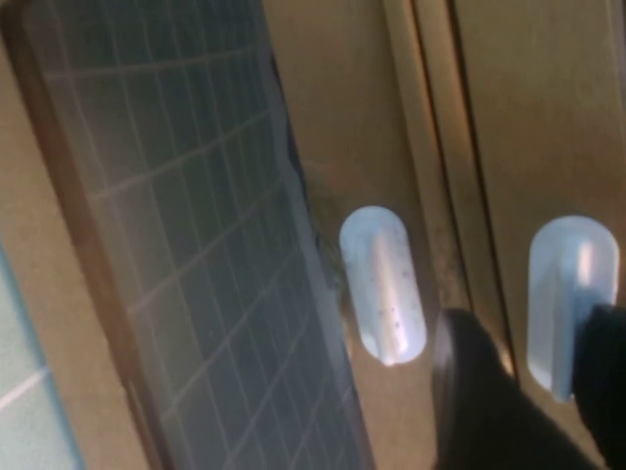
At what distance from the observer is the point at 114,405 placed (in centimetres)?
19.4

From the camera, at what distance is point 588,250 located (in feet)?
0.363

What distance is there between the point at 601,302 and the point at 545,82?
0.139 ft

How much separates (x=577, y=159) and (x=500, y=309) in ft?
0.119

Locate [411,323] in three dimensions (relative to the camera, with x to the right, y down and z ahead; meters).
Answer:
(0.025, 0.019, 0.138)

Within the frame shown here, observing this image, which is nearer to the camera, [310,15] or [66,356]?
[310,15]

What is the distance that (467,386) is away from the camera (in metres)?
0.071

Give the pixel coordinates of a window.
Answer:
(197, 255)

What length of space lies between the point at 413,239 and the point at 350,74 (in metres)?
0.038

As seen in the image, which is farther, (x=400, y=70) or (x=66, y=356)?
(x=66, y=356)

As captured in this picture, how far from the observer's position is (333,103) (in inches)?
5.01

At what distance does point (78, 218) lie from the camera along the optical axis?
0.182 metres

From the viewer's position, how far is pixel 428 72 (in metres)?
0.117

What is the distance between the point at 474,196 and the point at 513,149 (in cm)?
1.2

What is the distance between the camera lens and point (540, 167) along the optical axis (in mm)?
114

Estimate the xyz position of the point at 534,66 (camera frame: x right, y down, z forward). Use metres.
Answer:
(0.041, -0.032, 0.108)

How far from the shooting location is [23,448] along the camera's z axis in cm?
19.5
